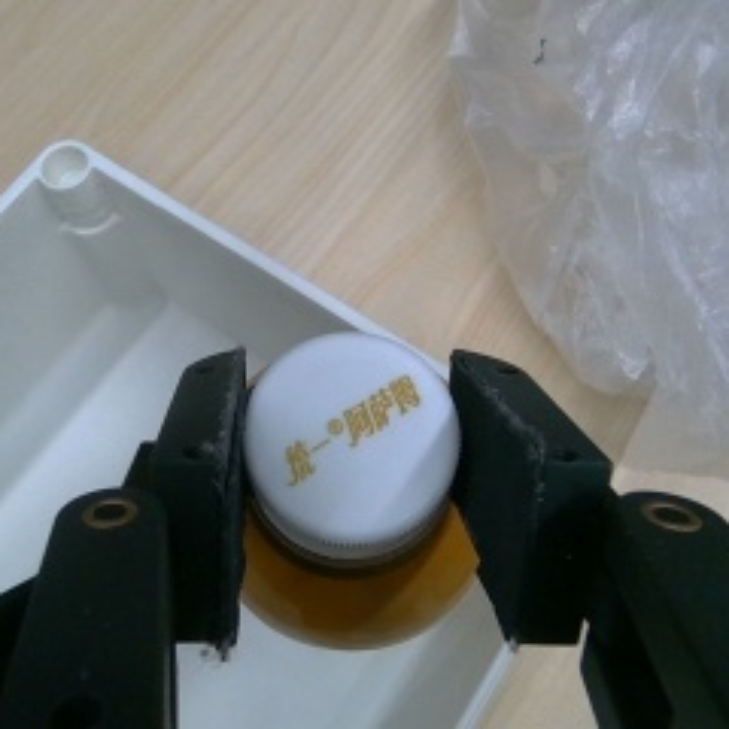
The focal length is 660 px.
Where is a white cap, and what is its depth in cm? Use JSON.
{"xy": [350, 441], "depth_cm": 9.0}
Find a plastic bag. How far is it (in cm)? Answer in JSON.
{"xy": [706, 132], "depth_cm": 21.1}
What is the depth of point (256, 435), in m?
0.092
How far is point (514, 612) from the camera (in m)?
0.078
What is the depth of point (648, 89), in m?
0.211
